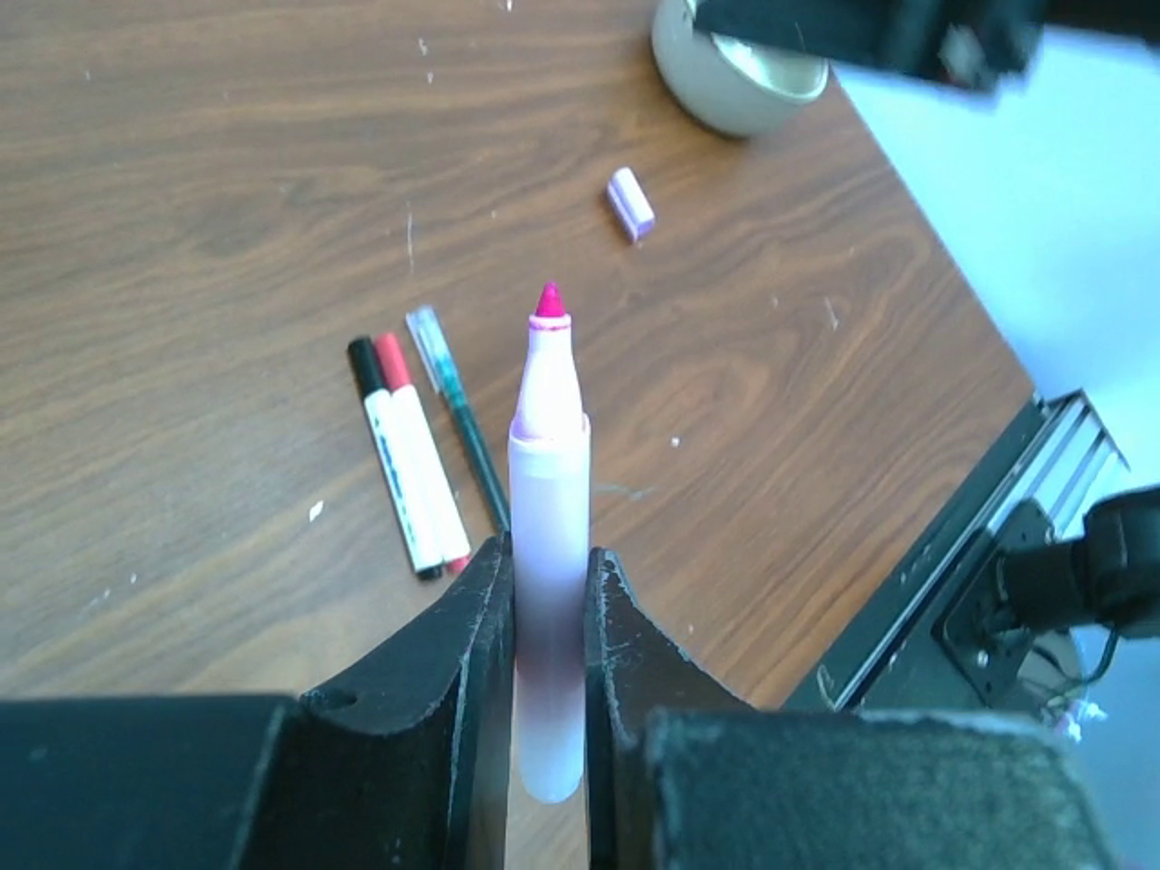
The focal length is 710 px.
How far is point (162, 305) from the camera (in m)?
0.311
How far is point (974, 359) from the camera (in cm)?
65.2
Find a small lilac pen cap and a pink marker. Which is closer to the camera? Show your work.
Small lilac pen cap: pixel (629, 202), depth ≈ 45.7 cm
Pink marker: pixel (548, 452), depth ≈ 12.1 cm
Compare the depths: 12.1 < 45.7
Closer to the camera: pink marker
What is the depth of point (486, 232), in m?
0.414
